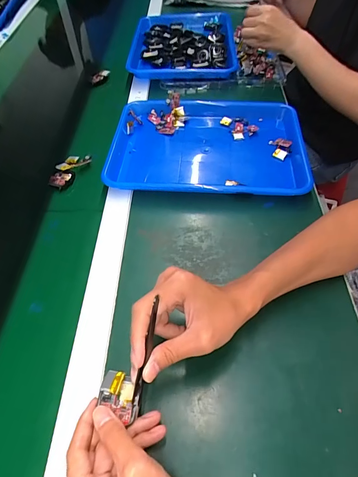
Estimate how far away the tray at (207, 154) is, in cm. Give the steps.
Endpoints: (102, 167), (311, 174)
Real span: about 37.2 cm
Span in pixels = sqrt((311 - 102)^2 + (174 - 167)^2) = 209 px
Focal length: about 320 px
Distance = focal length * real span / span in pixels = 320 * 37.2 / 209 = 57.0 cm
